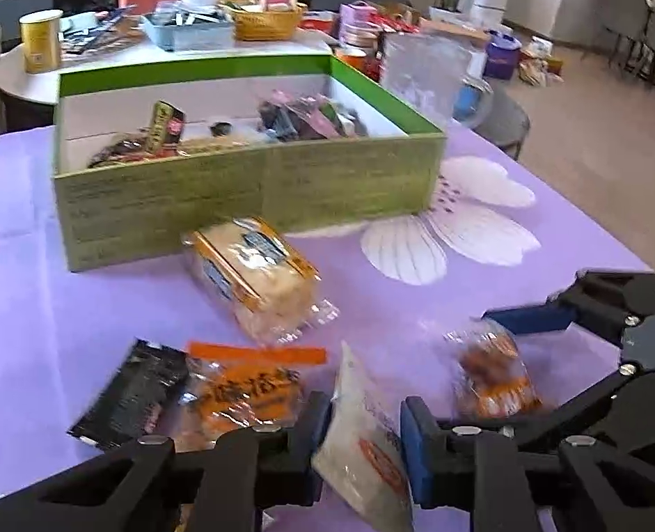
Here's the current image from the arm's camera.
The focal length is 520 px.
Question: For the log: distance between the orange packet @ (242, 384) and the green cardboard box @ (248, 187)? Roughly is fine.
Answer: 0.15 m

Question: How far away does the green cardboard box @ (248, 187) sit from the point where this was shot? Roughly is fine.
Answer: 0.33 m

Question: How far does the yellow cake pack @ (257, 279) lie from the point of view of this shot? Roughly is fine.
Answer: 0.27 m

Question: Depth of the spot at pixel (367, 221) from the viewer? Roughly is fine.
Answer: 0.39 m

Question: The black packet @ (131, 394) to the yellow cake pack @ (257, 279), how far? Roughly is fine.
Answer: 0.09 m

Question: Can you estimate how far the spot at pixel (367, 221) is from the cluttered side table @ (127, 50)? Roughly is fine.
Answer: 0.88 m

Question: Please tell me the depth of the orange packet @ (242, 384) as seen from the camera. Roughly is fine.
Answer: 0.22 m

